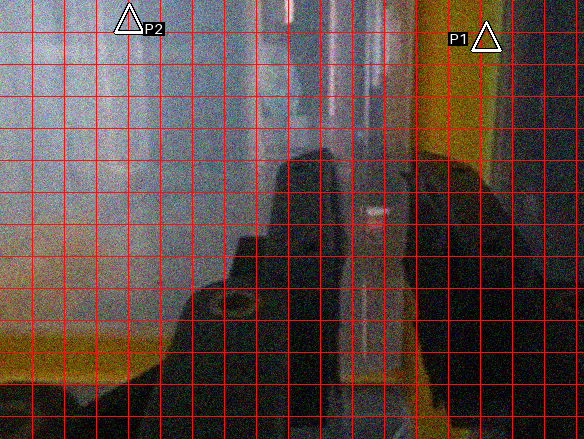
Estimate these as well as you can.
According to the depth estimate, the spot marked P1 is 10.2 centimeters from the camera.
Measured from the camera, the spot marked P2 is 11.7 centimeters away.
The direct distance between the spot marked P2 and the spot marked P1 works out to 6.5 centimeters.
